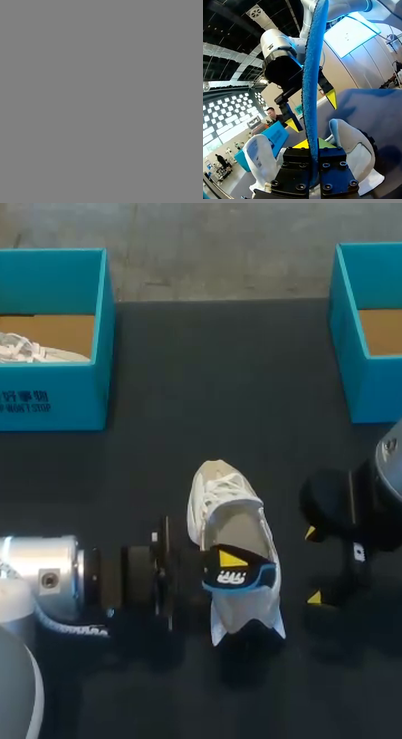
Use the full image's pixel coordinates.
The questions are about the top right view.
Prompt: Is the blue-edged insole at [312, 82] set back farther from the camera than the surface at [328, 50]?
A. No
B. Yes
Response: A.

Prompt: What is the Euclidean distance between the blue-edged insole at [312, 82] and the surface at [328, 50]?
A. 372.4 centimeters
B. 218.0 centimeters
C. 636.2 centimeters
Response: B.

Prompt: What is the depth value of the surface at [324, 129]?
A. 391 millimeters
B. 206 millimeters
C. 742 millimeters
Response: A.

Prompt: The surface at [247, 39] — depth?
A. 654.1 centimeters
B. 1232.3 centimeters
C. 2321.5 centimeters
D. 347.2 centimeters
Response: D.

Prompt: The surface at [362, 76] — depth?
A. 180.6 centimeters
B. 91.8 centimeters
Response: A.

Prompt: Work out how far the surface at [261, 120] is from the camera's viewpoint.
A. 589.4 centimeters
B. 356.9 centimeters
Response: B.

